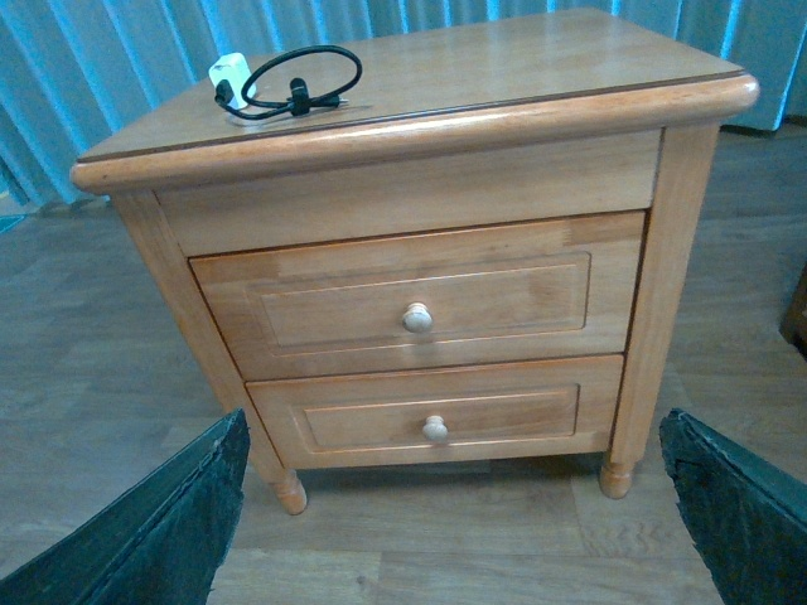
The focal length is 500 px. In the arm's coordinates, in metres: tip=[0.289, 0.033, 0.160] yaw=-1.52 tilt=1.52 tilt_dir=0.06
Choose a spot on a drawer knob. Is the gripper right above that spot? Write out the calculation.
Drawer knob: pixel (419, 322)
Where the gripper would land: below the picture
Offset right in the picture ≈ -0.023 m
Offset up in the picture ≈ 0.286 m
Picture right, in the arm's axes = (cos(yaw), sin(yaw)) = (cos(-1.52), sin(-1.52)) = (0.051, -0.999)
Picture up, in the arm's axes = (-sin(yaw), cos(yaw)) = (0.999, 0.051)
Move = offset right × picture right + offset up × picture up = -0.023 × (0.051, -0.999) + 0.286 × (0.999, 0.051) = (0.285, 0.038) m
Target = tip + move = (0.289, 0.033) + (0.285, 0.038) = (0.574, 0.071) m
Length of the move = √(0.285² + 0.038²) = 0.288 m
Lined up (within 0.02 m)? 0.288 ≥ 0.02, so no
